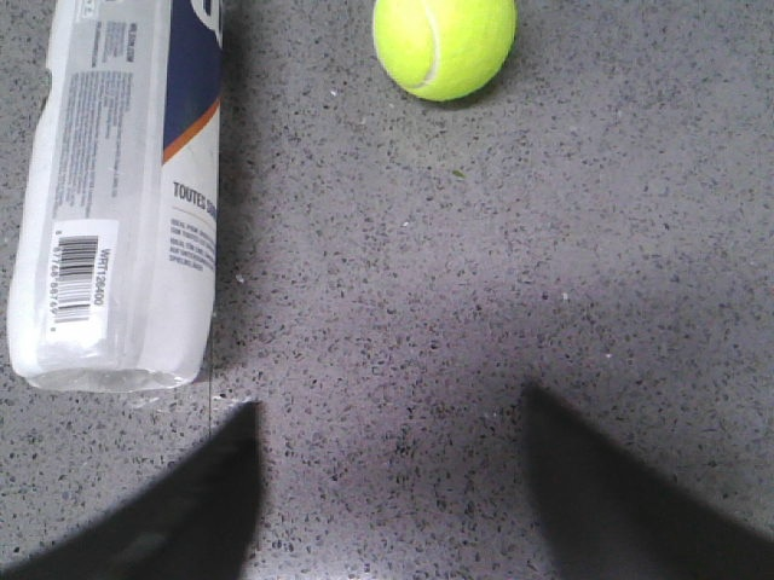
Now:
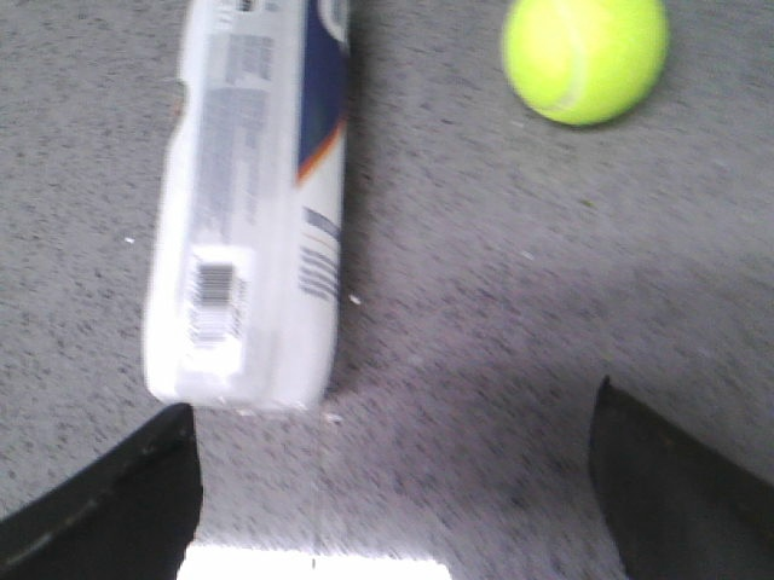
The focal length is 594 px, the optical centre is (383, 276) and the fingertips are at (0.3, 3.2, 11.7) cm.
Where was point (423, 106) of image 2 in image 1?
[304, 94]
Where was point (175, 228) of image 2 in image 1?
[38, 206]
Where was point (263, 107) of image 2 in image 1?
[127, 88]
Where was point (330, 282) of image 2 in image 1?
[206, 254]
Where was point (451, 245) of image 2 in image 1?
[333, 220]
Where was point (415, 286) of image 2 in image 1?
[299, 261]
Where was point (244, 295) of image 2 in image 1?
[108, 265]
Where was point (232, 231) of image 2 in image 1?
[95, 205]
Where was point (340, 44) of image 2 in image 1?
[215, 34]
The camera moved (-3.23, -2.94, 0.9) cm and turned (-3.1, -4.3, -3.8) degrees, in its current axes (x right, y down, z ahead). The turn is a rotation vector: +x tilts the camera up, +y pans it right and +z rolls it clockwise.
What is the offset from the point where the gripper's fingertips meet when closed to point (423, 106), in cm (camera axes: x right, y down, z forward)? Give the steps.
Match in image 1: (304, 94)
Lens distortion: small
With the camera's turn undone = (304, 94) rotated by (3.1, 4.3, 3.8) degrees = (361, 56)
Disparity in x = 361 − 423 = -62 px
Pixels from centre = 361 − 383 = -22 px
Depth = (focal length × move right − pixels from centre × move ahead) ÷ disparity = (594 × (-3.23) − (-22) × 0.9) ÷ (-62) = (-1918.62 − (-19.8)) ÷ (-62) = -1898.82 ÷ (-62) = 30.6 cm
Right of the camera = (x − centre x) × depth ÷ focal length = (423 − 383) × 30.6 ÷ 594 = 2.1 cm
Down from the camera = (y − centre y) × depth ÷ focal length = (106 − 276) × 30.6 ÷ 594 = -8.8 cm
Offset = (right, down, depth) − fingertips = (2.1, -8.8, 30.6) − (0.3, 3.2, 11.7) = (1.8, -12.0, 18.9) cm
Is that point where the fingertips would close? no
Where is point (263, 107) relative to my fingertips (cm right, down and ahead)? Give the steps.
Match in image 1: (127, 88)
Lens distortion: small
With the camera's turn undone = (127, 88) rotated by (3.1, 4.3, 3.8) degrees = (188, 43)
Disparity in x = 188 − 263 = -75 px
Pixels from centre = 188 − 383 = -195 px
Depth = (focal length × move right − pixels from centre × move ahead) ÷ disparity = (594 × (-3.23) − (-195) × 0.9) ÷ (-75) = (-1918.62 − (-175.5)) ÷ (-75) = -1743.12 ÷ (-75) = 23.2 cm
Right of the camera = (x − centre x) × depth ÷ focal length = (263 − 383) × 23.2 ÷ 594 = -4.7 cm
Down from the camera = (y − centre y) × depth ÷ focal length = (107 − 276) × 23.2 ÷ 594 = -6.6 cm
Offset = (right, down, depth) − fingertips = (-4.7, -6.6, 23.2) − (0.3, 3.2, 11.7) = (-5.0, -9.8, 11.5) cm
Is that point where the fingertips would close? no
